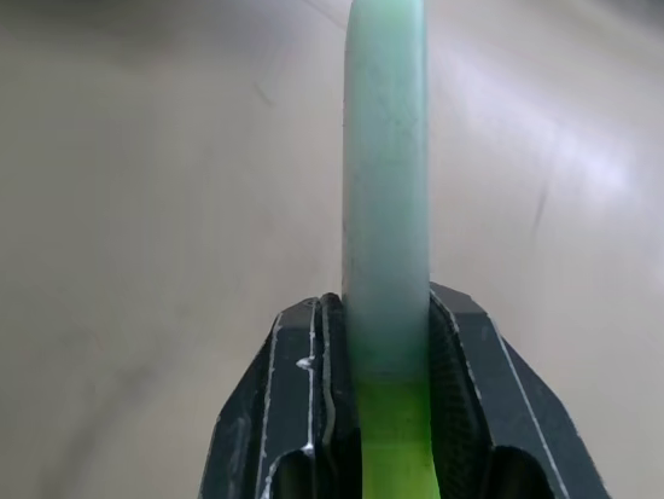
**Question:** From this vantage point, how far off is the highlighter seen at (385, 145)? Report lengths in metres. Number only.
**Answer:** 0.081

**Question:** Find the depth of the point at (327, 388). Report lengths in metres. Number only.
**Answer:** 0.066

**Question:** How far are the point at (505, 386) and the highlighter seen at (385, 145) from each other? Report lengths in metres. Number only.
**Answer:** 0.042

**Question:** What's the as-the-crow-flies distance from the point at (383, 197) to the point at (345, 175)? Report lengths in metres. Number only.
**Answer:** 0.008

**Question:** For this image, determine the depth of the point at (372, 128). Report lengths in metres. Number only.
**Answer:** 0.082

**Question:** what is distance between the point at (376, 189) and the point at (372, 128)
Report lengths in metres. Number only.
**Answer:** 0.011

